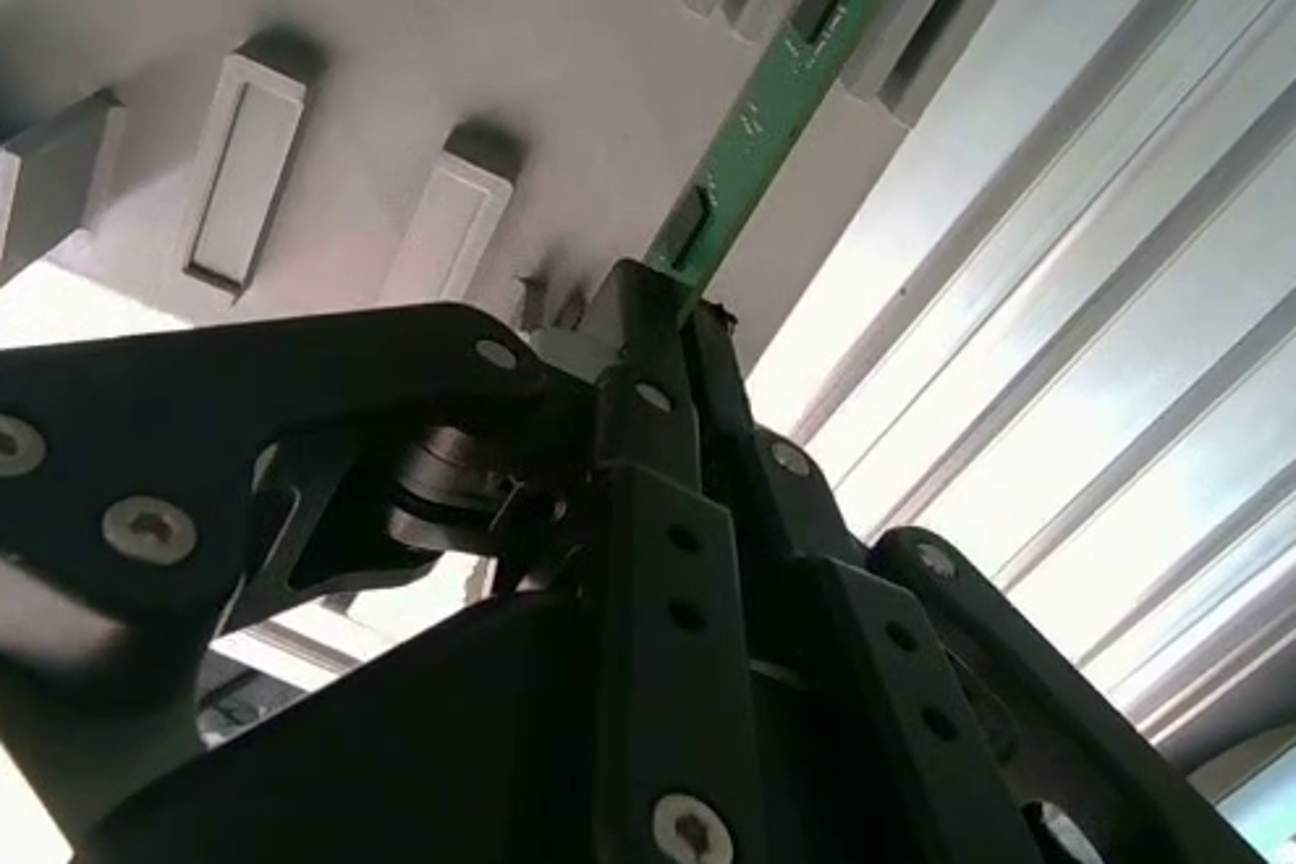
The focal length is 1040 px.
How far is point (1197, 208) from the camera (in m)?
0.238
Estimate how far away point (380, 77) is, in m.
0.224
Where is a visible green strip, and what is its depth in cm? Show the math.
Location: (781, 98)
Endpoints: (750, 81), (812, 117)
Size in the image = √((812 - 750)² + (117 - 81)²) = 72 px
Physical size ≈ 1.1 cm
Depth = focal length · physical size / size in the image = 1040 · 1.1 / 72 = 15.9 cm
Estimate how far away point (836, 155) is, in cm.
22.9
